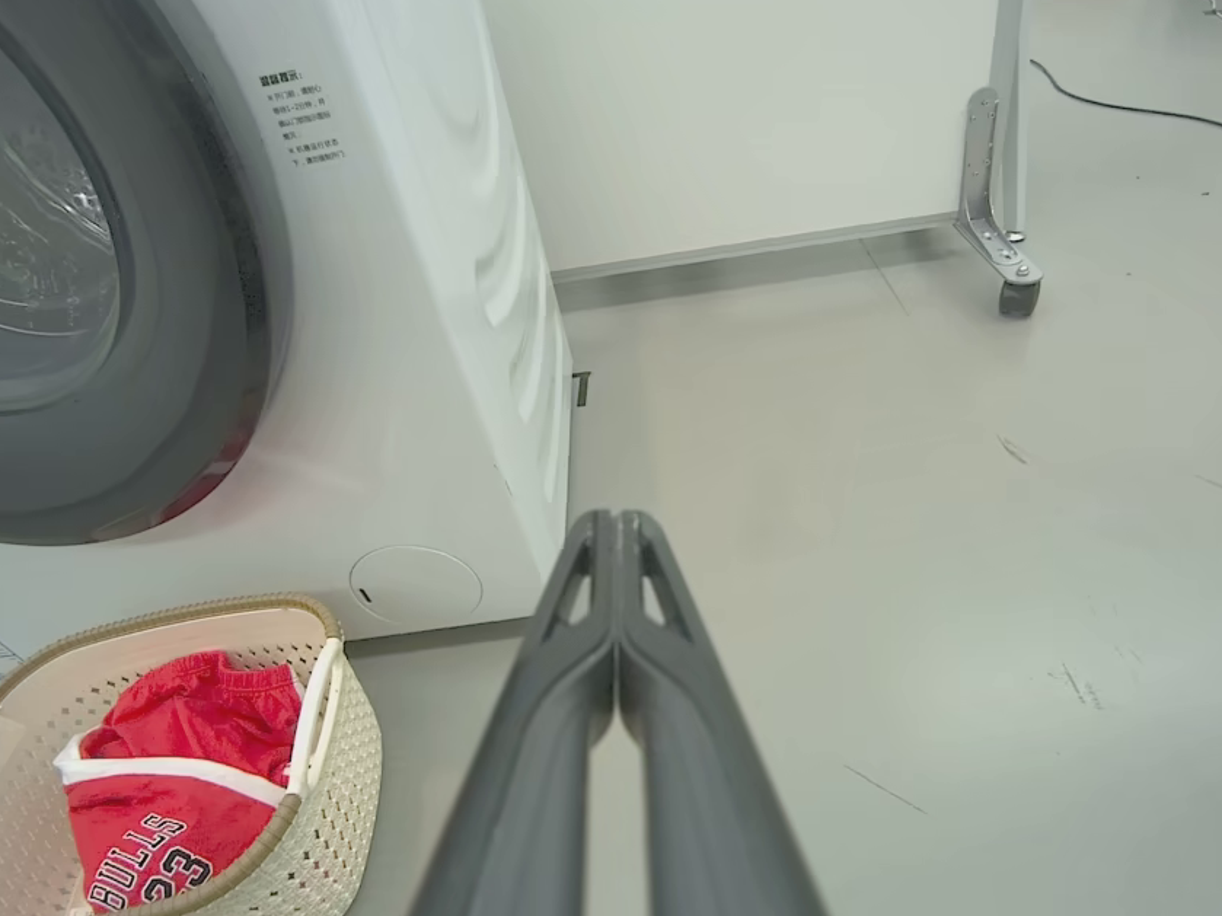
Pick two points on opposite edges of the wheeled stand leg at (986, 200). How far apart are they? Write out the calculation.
Real size ≈ 25.2 cm
Edge pixels: (967, 119), (1015, 317)
Apparent size = √((1015 − 967)² + (317 − 119)²) = 204 px
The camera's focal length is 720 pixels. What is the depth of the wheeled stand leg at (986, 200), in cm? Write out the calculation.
Depth = focal length × real size / apparent size = 720 × 25.2 / 204 = 88.9 cm
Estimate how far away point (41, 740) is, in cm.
52.5
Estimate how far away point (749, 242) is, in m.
0.983
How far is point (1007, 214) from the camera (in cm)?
94.9
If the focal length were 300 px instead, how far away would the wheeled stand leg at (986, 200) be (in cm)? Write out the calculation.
Depth = focal length × real size / apparent size = 300 × 25.2 / 204 = 37.1 cm
